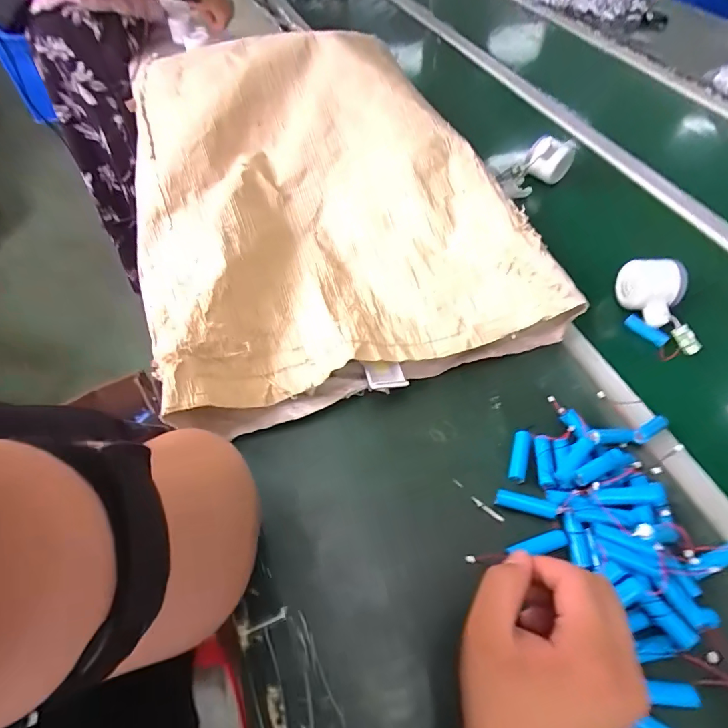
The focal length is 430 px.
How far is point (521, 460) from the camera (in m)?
0.41
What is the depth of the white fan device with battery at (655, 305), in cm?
50.3
